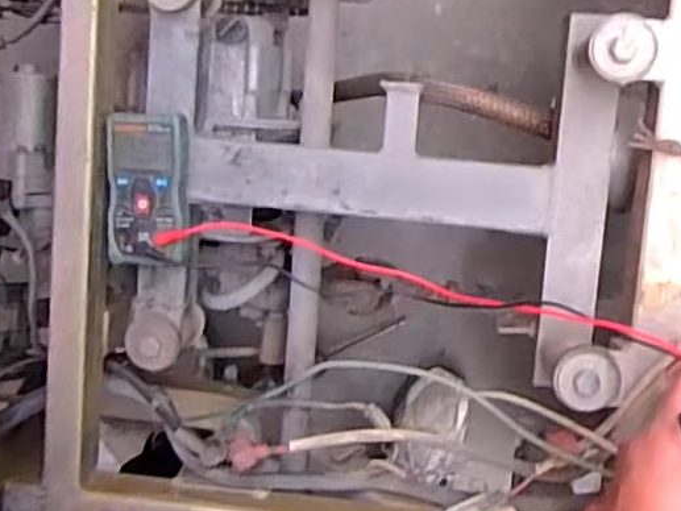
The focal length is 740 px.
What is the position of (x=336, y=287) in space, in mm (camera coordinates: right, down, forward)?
(-4, 30, 731)

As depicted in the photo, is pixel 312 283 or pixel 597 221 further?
pixel 312 283

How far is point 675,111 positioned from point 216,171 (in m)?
0.334

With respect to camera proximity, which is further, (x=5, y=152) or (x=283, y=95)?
(x=283, y=95)

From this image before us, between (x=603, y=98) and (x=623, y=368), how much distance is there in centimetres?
19.4

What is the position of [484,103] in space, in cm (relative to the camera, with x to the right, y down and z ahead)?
(12.1, -12.9, 61.0)

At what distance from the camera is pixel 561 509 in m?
0.592

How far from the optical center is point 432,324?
104.0 cm

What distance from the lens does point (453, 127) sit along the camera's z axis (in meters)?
0.991

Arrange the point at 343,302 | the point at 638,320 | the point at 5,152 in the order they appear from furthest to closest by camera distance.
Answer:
1. the point at 343,302
2. the point at 5,152
3. the point at 638,320

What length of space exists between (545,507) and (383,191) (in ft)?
0.905

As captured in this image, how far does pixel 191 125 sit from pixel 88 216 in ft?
0.339

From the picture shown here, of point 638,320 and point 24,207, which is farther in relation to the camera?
point 24,207

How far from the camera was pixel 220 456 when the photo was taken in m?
0.578

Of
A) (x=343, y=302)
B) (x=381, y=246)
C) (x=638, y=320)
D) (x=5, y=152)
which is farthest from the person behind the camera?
(x=381, y=246)

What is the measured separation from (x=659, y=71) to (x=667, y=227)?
10.7cm

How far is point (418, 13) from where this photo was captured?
957 mm

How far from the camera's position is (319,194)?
564mm

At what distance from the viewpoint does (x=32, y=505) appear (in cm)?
57.6

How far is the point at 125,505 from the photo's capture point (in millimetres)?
570

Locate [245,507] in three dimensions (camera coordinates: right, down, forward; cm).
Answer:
(-7.1, 18.7, 57.8)

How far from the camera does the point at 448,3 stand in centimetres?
94.2

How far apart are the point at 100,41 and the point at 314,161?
17.8cm
